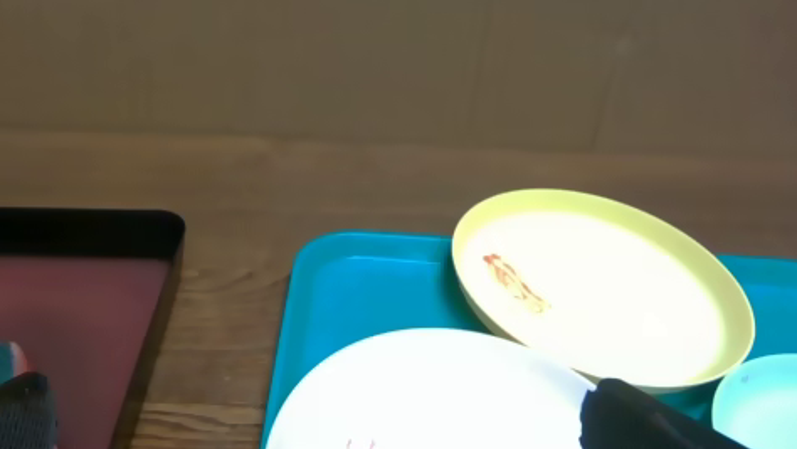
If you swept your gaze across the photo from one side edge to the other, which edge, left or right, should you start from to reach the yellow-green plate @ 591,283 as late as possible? Left.
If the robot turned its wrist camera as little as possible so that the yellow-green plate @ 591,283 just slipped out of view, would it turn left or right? Left.
